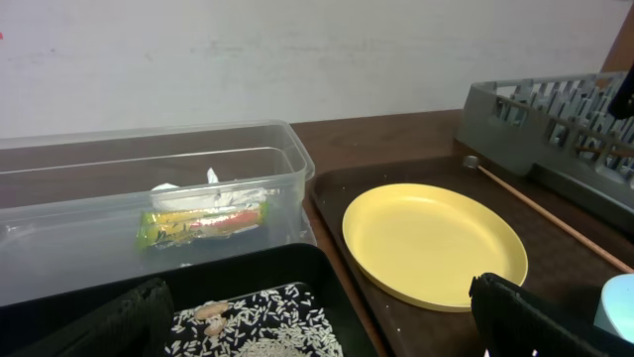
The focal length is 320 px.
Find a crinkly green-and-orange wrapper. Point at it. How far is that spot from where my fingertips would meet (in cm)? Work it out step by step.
Where the fingertips would meet: at (316, 293), depth ≈ 9.5 cm
Crinkly green-and-orange wrapper: at (170, 228), depth ≈ 25.7 cm
Forward = object depth − fingertip depth = 25.7 − 9.5 = 16.2 cm
Right of the fingertips ≈ -11.9 cm
Down from the fingertips ≈ 0.6 cm
Straight-line distance = √(forward² + right² + down²) = √(16.2² + (-11.9)² + 0.6²) = 20.1 cm
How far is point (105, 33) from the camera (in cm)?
45.9
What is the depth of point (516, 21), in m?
0.676
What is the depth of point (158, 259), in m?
0.269
